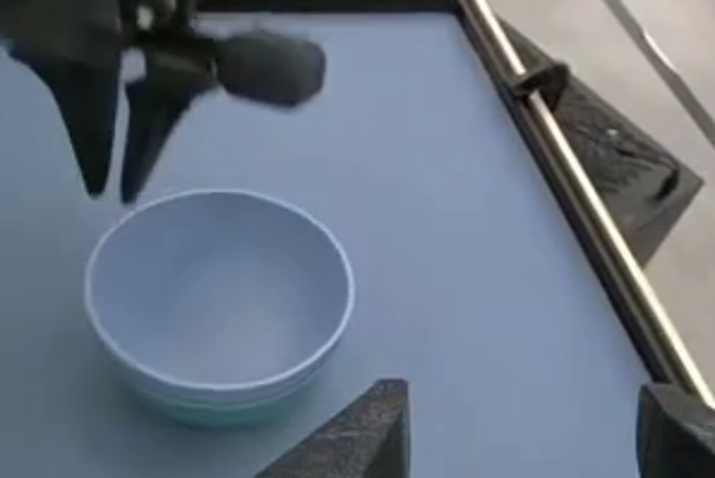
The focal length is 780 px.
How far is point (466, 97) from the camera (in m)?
0.75
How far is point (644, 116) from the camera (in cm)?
215.9
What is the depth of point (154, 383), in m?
0.43
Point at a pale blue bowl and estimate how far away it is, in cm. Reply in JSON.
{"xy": [217, 270], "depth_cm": 52.8}
